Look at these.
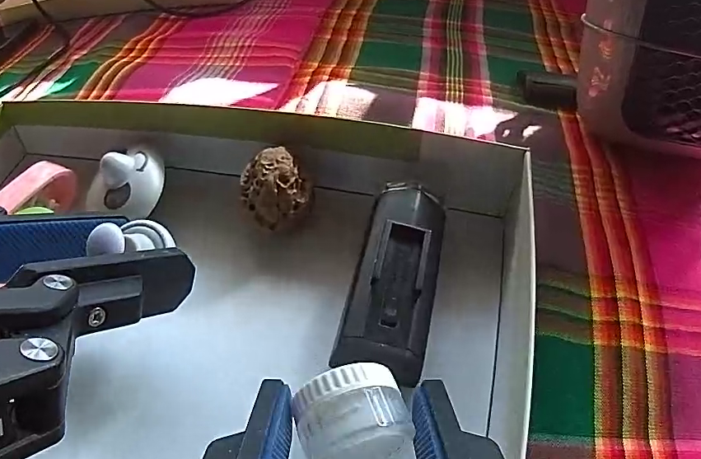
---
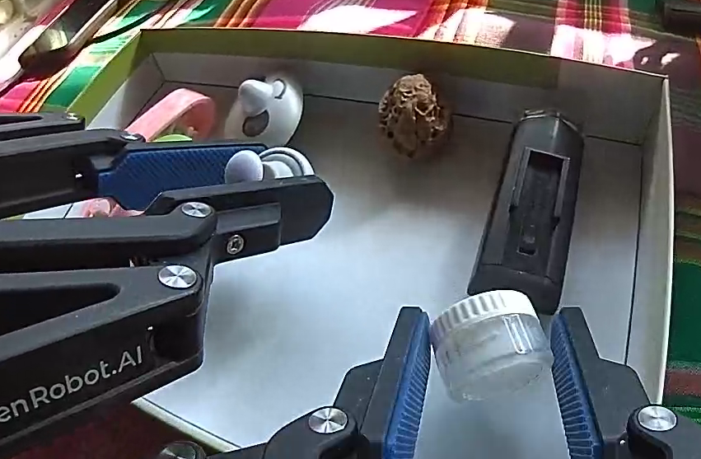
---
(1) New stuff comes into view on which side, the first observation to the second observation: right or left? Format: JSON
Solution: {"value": "left"}
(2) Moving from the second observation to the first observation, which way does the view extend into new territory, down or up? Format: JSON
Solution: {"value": "up"}
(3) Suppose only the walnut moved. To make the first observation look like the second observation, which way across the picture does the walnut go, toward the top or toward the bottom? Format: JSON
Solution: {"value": "toward the top"}
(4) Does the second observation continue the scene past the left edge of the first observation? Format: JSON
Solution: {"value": "yes"}
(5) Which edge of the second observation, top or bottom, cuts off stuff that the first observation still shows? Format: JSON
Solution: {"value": "top"}
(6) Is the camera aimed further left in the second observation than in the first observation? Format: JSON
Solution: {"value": "yes"}
